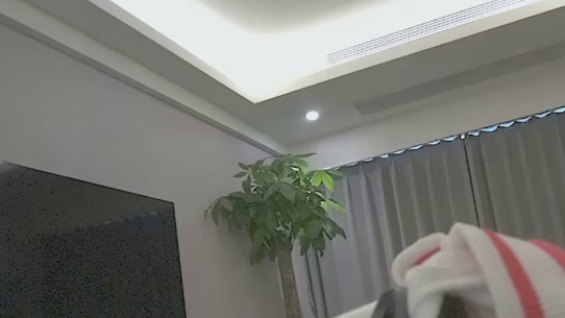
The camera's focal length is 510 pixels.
By what amount is the spot at pixel [121, 193] deeper than the spot at pixel [43, 254]? Roughly is fine.
44 cm.
What's the distance to the spot at pixel [225, 22] from the camera position? Roughly is fine.
315 cm.
Distance of the spot at pixel [142, 223] from camera < 200 cm? Answer yes or no.
No.
how far between the spot at pixel [82, 46] and the spot at pixel [142, 223]
Roughly is fine.
85 cm.
How far is the spot at pixel [82, 46] from where the picture was taken? Roughly is fine.
276 cm.
